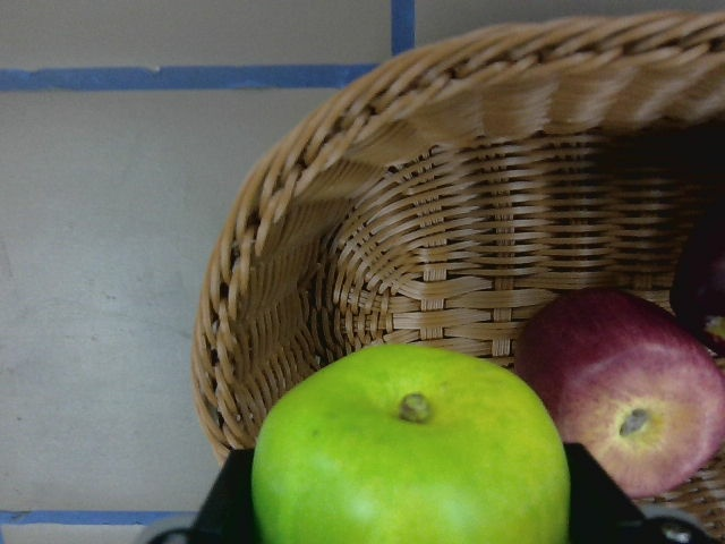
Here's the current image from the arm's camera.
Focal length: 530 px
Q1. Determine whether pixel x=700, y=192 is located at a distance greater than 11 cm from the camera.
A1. yes

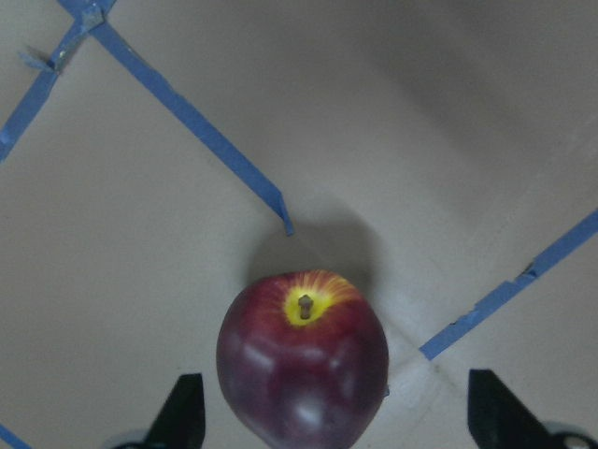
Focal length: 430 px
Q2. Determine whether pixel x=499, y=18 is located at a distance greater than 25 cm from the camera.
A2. no

